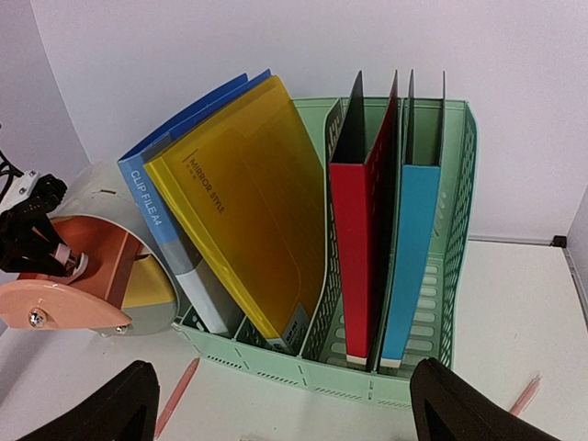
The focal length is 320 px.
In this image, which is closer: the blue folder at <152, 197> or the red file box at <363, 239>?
The red file box
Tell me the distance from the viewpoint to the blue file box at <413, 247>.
0.183 metres
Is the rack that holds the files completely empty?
No, it has several files standing in it.
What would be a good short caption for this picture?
Colourful files in a green desktop rack
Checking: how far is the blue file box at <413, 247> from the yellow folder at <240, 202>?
0.164 metres
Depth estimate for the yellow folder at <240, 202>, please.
0.289 metres
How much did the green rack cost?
The photo can't tell me what the rack cost.
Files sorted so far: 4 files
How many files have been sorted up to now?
4 files
